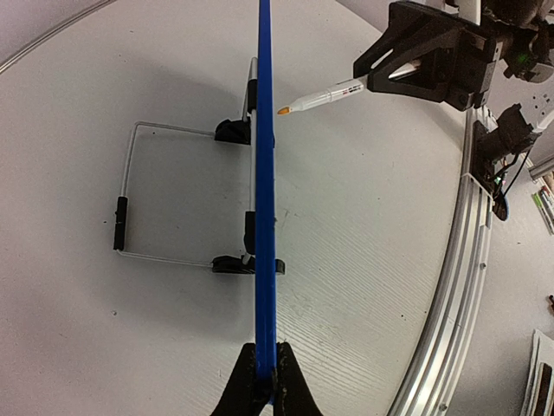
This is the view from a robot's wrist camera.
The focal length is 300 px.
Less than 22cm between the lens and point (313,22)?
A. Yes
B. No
B.
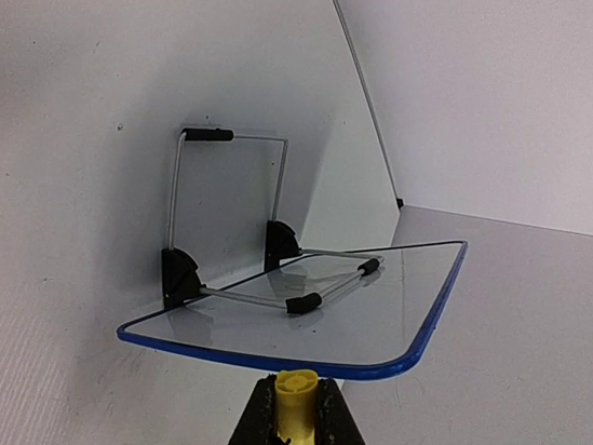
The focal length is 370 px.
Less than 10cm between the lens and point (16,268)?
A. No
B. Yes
A.
